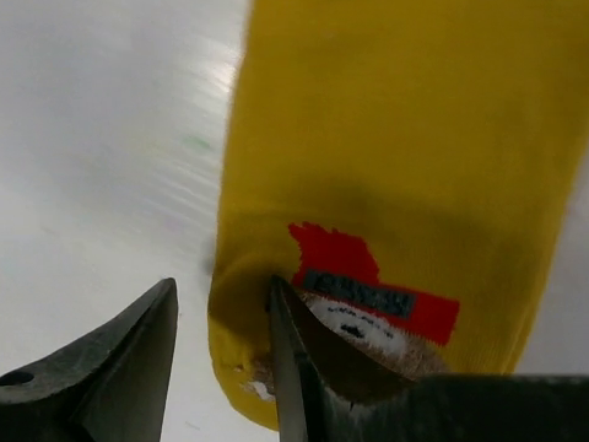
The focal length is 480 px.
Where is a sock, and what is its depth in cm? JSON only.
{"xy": [423, 81], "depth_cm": 10.7}
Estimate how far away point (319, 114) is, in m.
0.120
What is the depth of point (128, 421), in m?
0.091
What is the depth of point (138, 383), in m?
0.099
